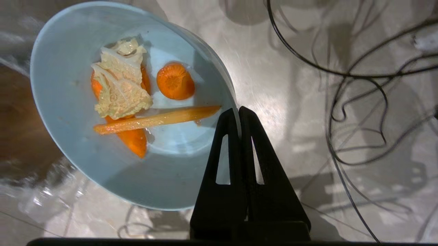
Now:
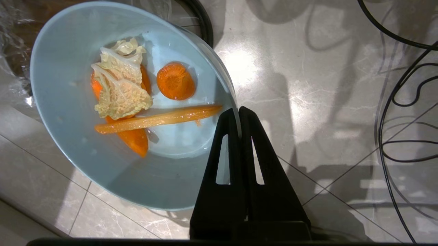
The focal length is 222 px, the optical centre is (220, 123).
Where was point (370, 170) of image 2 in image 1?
[330, 176]
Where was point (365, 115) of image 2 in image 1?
[316, 128]
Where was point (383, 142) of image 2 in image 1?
[335, 150]
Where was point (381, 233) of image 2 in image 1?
[353, 232]
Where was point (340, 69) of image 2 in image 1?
[286, 91]
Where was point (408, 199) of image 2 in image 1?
[369, 197]
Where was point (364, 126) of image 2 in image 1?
[317, 138]
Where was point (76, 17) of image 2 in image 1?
on the gripper
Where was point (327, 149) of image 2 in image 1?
[289, 162]
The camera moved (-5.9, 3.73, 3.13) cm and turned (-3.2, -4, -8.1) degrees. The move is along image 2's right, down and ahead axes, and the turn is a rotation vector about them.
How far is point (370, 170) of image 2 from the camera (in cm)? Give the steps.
Match in image 1: (330, 176)
Lens distortion: small
With the camera's turn undone = (330, 176) rotated by (3.2, 4, 8.1) degrees = (340, 181)
Shift in x = 340 − 370 = -30 px
Pixels from centre = 340 − 220 = 120 px
Depth = (focal length × move right − pixels from centre × move ahead) ÷ shift = (222 × (-5.9) − 120 × 3.13) ÷ (-30) = (-1309.8 − 375.6) ÷ (-30) = -1685.4 ÷ (-30) = 56.2 cm
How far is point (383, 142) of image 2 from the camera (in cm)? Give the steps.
Match in image 1: (335, 150)
Lens distortion: small
With the camera's turn undone = (335, 150) rotated by (3.2, 4, 8.1) degrees = (350, 156)
Shift in x = 350 − 383 = -33 px
Pixels from centre = 350 − 220 = 130 px
Depth = (focal length × move right − pixels from centre × move ahead) ÷ shift = (222 × (-5.9) − 130 × 3.13) ÷ (-33) = (-1309.8 − 406.9) ÷ (-33) = -1716.7 ÷ (-33) = 52.0 cm
